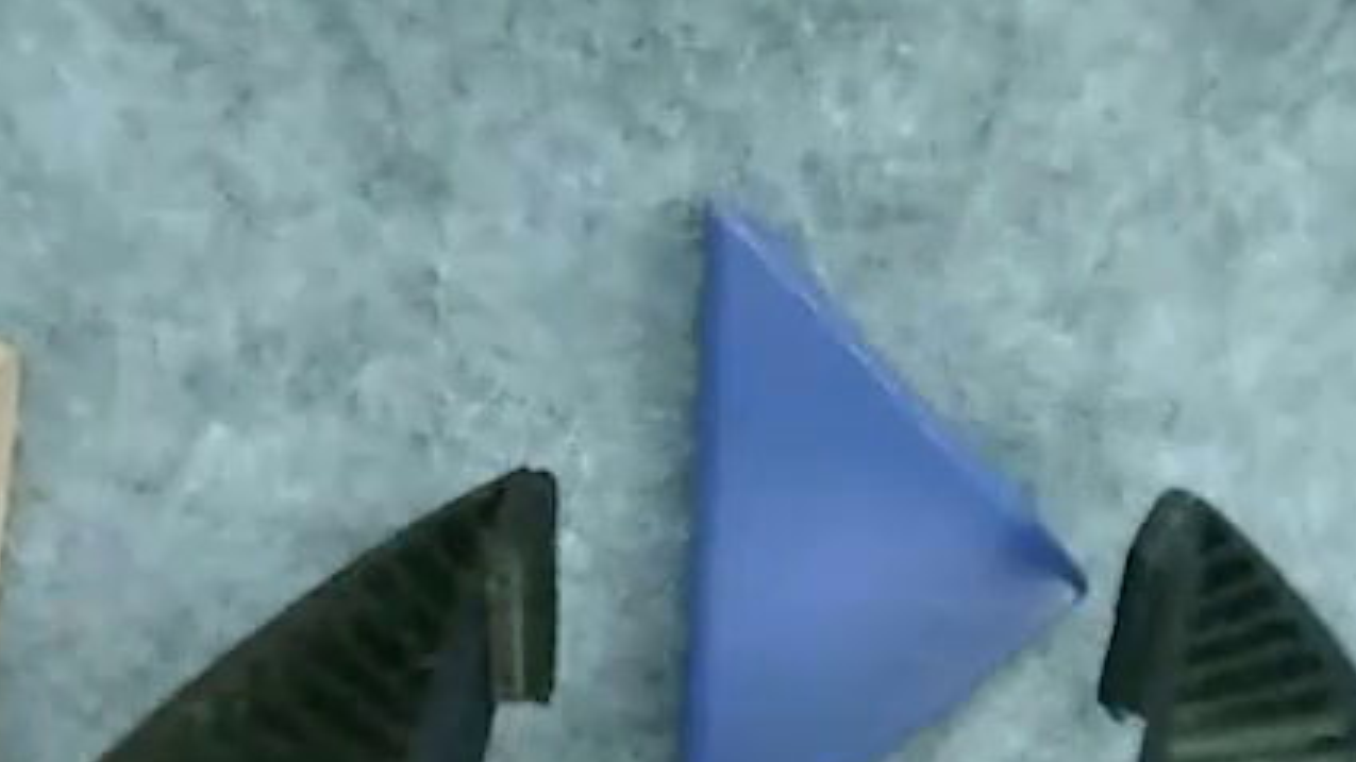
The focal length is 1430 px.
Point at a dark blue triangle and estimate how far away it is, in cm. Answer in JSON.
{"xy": [821, 575], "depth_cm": 12.6}
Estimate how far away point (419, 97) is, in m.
0.127
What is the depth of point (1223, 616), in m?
0.104
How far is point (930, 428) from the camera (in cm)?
12.4
